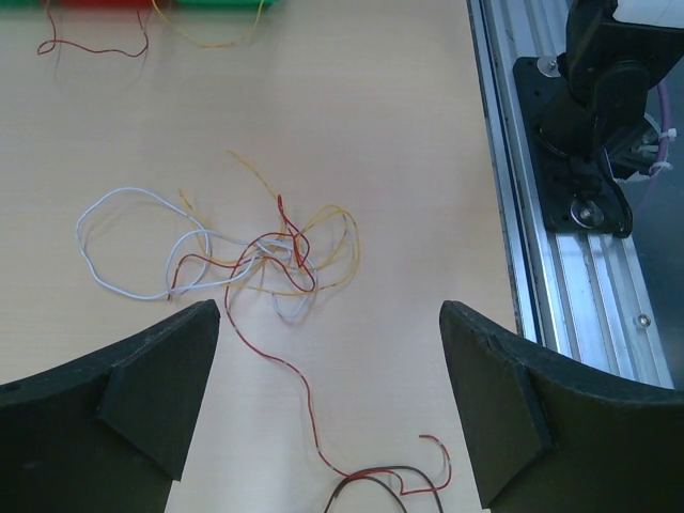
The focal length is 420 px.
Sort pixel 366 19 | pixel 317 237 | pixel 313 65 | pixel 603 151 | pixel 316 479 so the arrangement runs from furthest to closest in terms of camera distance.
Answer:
1. pixel 366 19
2. pixel 313 65
3. pixel 603 151
4. pixel 317 237
5. pixel 316 479

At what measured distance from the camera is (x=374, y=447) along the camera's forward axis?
0.292 meters

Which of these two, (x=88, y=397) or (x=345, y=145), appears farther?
(x=345, y=145)

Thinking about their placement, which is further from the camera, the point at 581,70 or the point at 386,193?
the point at 386,193

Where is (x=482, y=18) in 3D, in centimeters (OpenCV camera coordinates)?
(15.6, -27.7, 47.1)

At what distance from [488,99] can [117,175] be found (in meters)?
0.360

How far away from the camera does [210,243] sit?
0.342 metres

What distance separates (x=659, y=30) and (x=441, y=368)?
264 mm

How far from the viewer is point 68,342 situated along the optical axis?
306 millimetres

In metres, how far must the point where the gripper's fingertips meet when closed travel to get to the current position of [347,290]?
0.185

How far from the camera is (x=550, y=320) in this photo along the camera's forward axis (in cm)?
33.5

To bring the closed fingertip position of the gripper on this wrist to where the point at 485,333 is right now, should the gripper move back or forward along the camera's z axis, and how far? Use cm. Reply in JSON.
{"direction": "back", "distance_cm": 4.3}

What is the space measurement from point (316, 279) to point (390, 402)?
0.109 meters

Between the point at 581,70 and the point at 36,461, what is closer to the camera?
the point at 36,461

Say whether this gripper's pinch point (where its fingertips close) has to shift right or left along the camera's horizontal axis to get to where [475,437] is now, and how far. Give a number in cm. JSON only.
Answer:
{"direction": "right", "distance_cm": 4.1}

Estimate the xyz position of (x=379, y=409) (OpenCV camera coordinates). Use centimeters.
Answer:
(2.5, 10.7, 30.2)

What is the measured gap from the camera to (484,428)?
0.348ft

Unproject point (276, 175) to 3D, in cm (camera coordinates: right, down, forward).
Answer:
(-6.1, -7.6, 36.8)

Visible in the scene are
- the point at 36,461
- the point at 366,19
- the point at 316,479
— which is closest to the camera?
the point at 36,461

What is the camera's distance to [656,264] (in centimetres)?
36.2

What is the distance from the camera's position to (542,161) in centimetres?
38.1

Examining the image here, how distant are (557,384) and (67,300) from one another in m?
0.349

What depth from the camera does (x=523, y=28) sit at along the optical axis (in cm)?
45.5

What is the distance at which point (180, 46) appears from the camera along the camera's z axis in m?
0.417

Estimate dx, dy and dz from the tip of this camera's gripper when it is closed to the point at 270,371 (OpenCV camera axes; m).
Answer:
(-0.049, 0.064, 0.158)

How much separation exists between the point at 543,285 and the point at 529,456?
0.297 metres

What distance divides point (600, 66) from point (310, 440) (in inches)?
13.03
